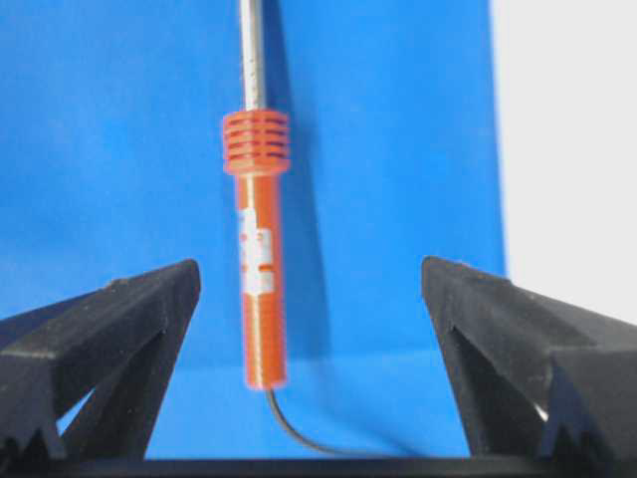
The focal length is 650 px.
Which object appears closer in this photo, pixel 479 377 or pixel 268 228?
pixel 479 377

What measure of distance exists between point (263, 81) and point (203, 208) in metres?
0.060

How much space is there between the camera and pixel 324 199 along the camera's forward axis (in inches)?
10.91

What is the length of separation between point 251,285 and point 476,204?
0.101 m

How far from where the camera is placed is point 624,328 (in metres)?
0.095

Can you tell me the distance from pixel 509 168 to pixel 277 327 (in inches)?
4.65

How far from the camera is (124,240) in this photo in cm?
28.0

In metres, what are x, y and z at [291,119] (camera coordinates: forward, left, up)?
(0.273, 0.010, 0.055)

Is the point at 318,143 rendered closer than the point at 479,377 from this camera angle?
No

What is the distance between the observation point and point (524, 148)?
10.74 inches

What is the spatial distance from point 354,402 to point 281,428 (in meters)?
0.035

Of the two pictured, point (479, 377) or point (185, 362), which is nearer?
point (479, 377)

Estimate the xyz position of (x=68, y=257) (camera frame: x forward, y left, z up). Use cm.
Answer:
(28.2, 10.7, -0.4)

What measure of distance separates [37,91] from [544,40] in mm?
213

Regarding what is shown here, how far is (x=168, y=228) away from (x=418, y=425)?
0.459ft

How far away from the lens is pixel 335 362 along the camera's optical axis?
285 mm

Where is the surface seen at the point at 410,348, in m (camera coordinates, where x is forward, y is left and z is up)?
(0.283, -0.042, -0.044)

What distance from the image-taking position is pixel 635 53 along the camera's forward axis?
0.873 feet

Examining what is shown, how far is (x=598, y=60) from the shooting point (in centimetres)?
26.7

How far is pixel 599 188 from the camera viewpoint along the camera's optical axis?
0.901 feet

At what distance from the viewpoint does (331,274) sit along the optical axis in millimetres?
281
